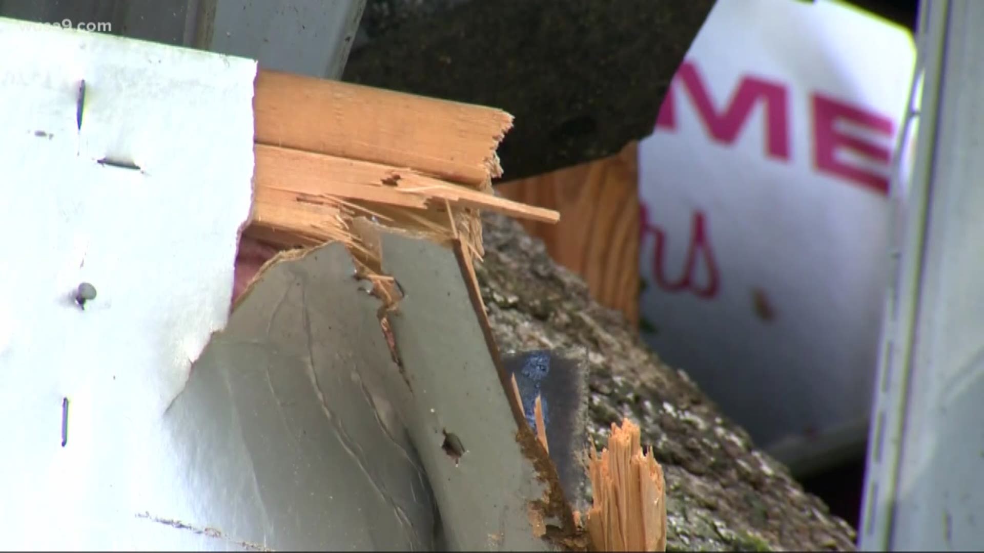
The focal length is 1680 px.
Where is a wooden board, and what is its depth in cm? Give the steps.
Position in the image: (370, 163)
Endpoints: (258, 153), (556, 215)
Span in the image = √((556 − 258)² + (215 − 153)²) = 304 px
Physical span ≈ 15.0 cm
Distance = focal length × physical span / span in the image = 1680 × 15.0 / 304 = 82.9 cm
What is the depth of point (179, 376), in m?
0.814
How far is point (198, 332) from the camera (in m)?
0.817
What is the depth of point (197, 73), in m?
0.827
